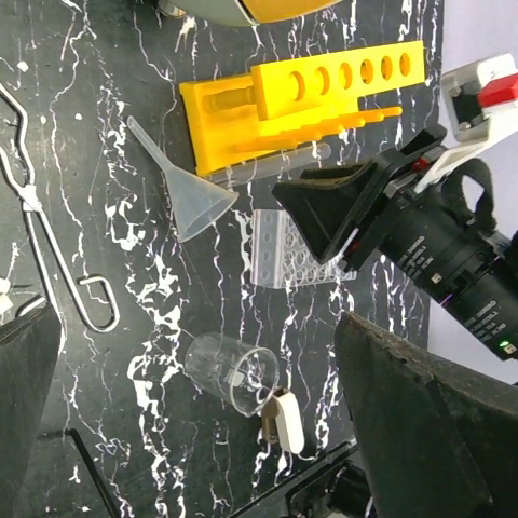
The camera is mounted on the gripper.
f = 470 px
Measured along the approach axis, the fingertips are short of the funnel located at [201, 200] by 21.5 cm.
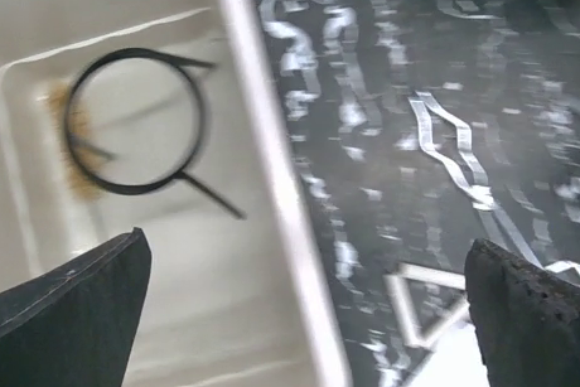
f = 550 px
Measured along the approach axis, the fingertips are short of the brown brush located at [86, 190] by 18.0 cm.
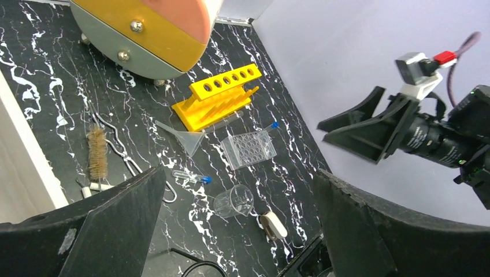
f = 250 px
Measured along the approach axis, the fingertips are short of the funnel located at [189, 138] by 25.9 cm.
